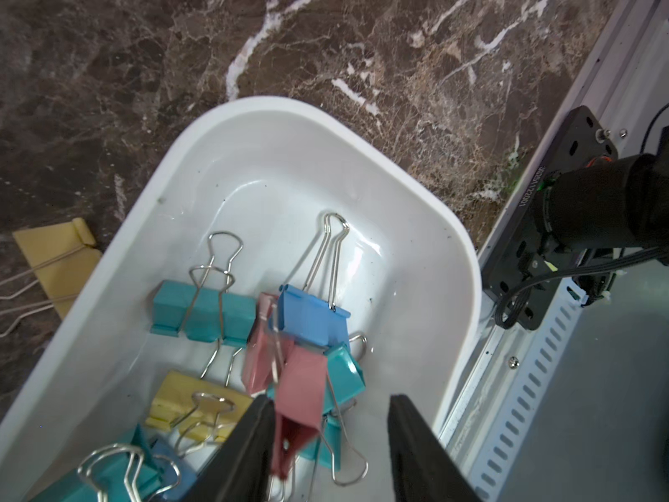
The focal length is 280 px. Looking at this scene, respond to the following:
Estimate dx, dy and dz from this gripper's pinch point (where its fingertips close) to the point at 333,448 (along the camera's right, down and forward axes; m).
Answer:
(0.000, 0.064, 0.079)

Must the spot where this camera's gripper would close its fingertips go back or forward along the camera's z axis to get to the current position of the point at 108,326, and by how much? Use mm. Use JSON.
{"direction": "forward", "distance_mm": 19}

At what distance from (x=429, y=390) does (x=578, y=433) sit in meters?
0.235

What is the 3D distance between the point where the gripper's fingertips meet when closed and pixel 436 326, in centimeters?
9.4

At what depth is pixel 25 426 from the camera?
9.0 cm

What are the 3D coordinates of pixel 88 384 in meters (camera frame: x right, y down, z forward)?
(-0.108, 0.055, 0.123)

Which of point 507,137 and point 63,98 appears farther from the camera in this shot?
point 507,137

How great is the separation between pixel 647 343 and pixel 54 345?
488 mm

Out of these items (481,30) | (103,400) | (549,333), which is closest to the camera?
(103,400)

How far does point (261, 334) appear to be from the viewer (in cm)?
15.4

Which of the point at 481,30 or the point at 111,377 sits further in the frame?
the point at 481,30

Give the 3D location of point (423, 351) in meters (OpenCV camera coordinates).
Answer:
(0.053, 0.056, 0.168)

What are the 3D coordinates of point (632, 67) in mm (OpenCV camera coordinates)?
(321, -185, 306)

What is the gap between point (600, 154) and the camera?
0.894 ft

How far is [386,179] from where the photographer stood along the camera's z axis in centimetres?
13.9

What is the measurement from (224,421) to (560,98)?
37.3 cm

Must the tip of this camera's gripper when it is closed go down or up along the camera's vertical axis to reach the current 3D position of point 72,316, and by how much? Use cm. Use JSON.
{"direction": "up", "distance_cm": 3.0}

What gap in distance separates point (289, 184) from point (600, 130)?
1.007 ft

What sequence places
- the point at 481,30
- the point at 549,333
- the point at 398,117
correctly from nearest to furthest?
1. the point at 398,117
2. the point at 481,30
3. the point at 549,333

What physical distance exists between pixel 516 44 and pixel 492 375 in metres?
0.273

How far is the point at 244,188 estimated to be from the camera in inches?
6.75

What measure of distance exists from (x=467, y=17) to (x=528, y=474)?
1.220 feet

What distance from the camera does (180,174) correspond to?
10.9 centimetres

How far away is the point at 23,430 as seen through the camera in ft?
0.293

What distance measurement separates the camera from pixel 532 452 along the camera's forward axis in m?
0.252

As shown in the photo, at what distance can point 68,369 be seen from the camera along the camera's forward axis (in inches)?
3.86
